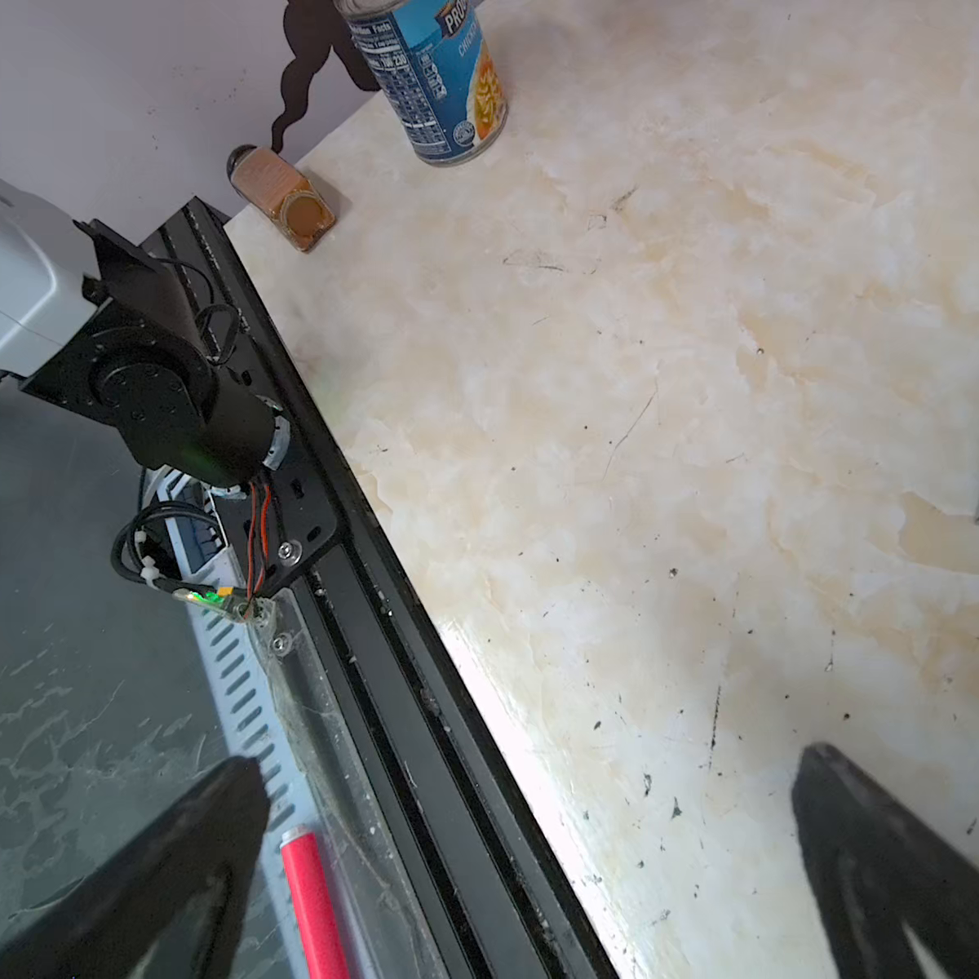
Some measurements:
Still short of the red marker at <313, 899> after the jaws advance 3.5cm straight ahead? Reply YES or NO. YES.
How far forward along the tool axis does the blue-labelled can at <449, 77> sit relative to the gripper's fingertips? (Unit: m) 0.397m.
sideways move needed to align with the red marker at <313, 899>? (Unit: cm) Left by 9.7cm.
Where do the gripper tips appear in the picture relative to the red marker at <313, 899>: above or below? Above.
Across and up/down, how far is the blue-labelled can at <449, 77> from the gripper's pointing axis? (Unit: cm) Left by 5.0cm; up by 14.1cm.
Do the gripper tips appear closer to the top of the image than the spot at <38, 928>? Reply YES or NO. YES.
